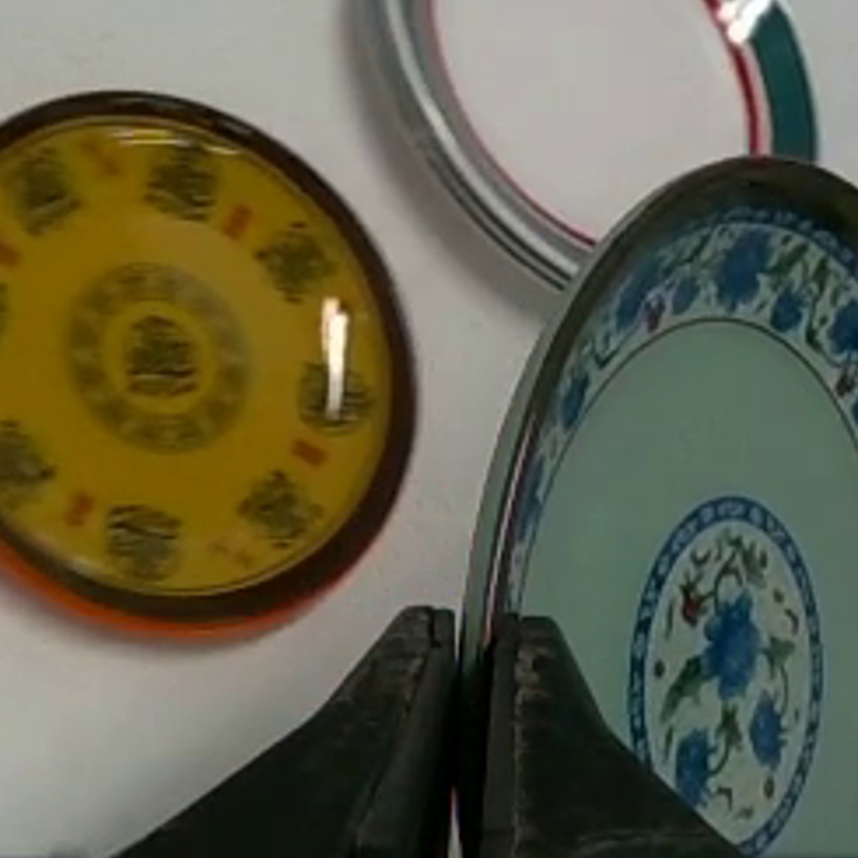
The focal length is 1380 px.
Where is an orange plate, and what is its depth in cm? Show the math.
Pixel: (152, 327)
Endpoints: (157, 96), (157, 635)
Apparent size = 635 − 96 = 539 px
Actual size ≈ 15.3 cm
Depth = focal length × actual size / apparent size = 1380 × 15.3 / 539 = 39.2 cm
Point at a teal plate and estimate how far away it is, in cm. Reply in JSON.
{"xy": [744, 495], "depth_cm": 20.3}
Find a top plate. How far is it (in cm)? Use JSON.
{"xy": [579, 36], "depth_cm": 51.2}
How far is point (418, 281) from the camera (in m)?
0.456
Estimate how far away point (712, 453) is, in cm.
19.6
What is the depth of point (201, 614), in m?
0.369
